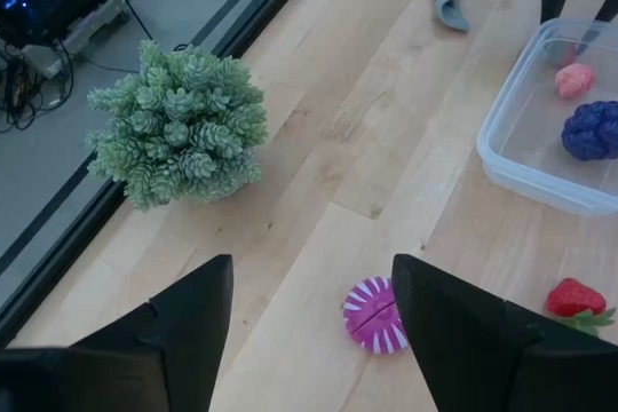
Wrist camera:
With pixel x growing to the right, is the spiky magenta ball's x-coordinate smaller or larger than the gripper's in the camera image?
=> Larger.
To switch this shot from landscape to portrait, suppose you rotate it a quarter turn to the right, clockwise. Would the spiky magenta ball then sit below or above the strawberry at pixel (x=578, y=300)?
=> Above.
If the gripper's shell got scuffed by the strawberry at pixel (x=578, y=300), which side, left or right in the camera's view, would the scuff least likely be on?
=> Left.
